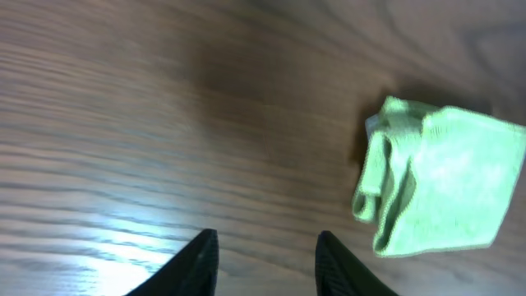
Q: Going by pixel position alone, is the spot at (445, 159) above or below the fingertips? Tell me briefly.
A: The spot at (445, 159) appears above the fingertips in the image.
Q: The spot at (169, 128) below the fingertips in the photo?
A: No.
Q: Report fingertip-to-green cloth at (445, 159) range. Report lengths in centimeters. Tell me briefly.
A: About 18.6 centimetres.
